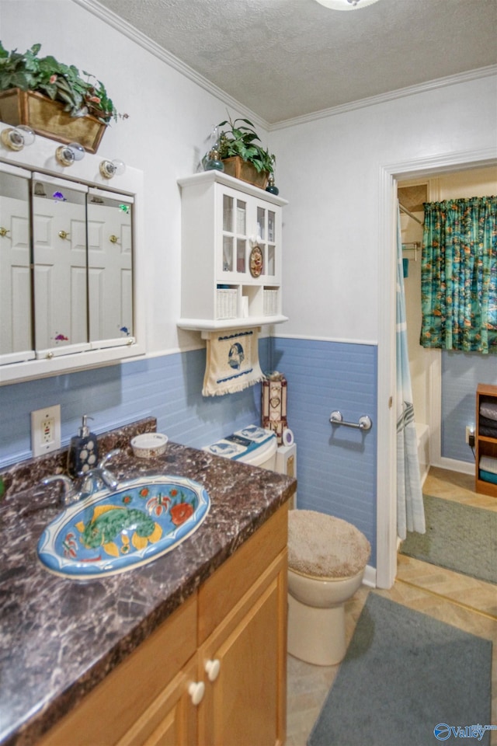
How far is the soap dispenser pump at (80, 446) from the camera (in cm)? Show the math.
Edges: (83, 416), (83, 474)
Real size ≈ 16.9 cm
Size in pixels = 474 − 416 = 58 px
Focal length ≈ 410 px
Distance = focal length × real size / size in pixels = 410 × 16.9 / 58 = 119.5 cm
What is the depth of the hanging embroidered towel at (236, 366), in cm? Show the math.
Edges: (231, 330), (231, 394)
Real size ≈ 28.5 cm
Size in pixels = 394 − 330 = 64 px
Distance = focal length × real size / size in pixels = 410 × 28.5 / 64 = 182.6 cm
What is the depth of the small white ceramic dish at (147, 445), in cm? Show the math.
Edges: (130, 445), (167, 445)
Real size ≈ 12.1 cm
Size in pixels = 167 − 130 = 37 px
Distance = focal length × real size / size in pixels = 410 × 12.1 / 37 = 134.1 cm
